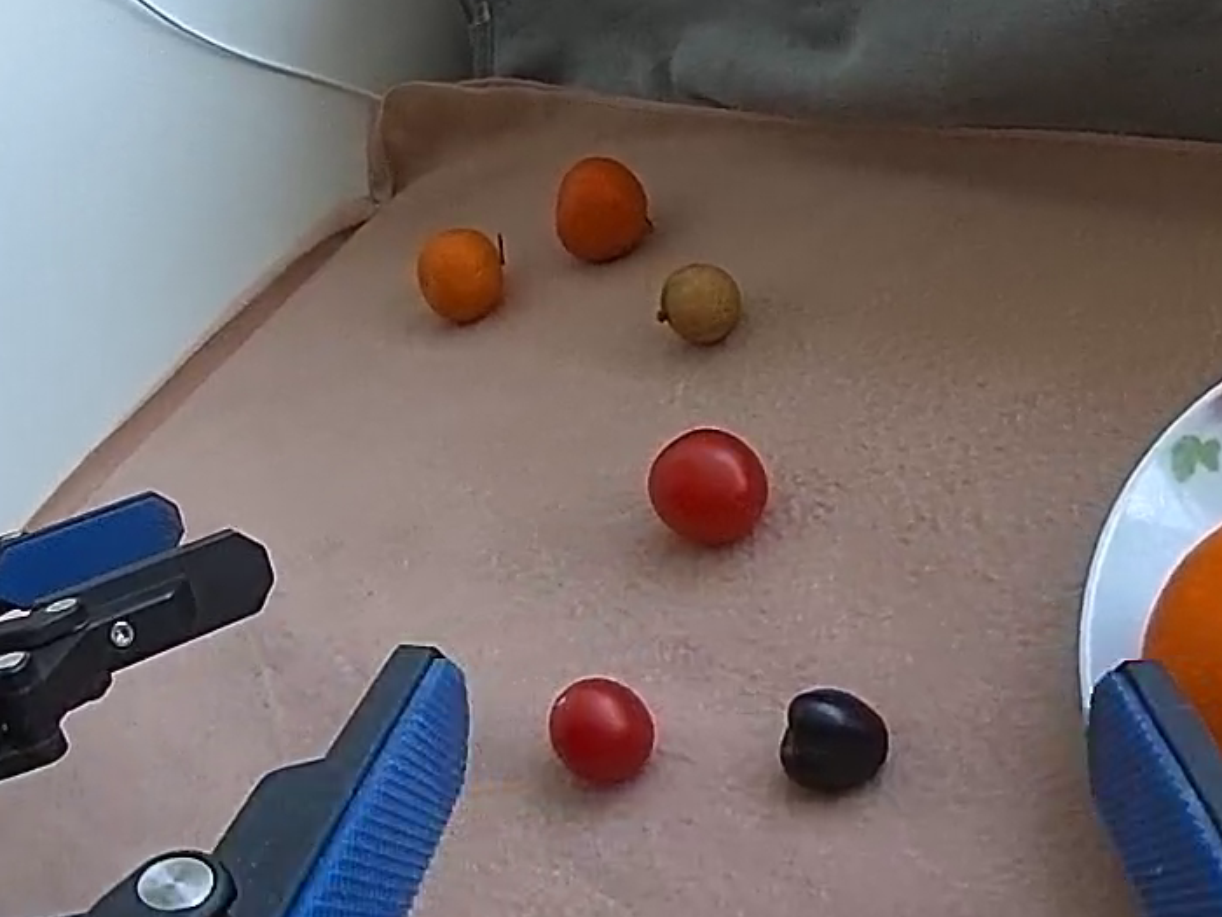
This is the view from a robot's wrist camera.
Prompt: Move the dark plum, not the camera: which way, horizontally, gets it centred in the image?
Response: left

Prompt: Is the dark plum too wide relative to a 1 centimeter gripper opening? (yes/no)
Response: yes

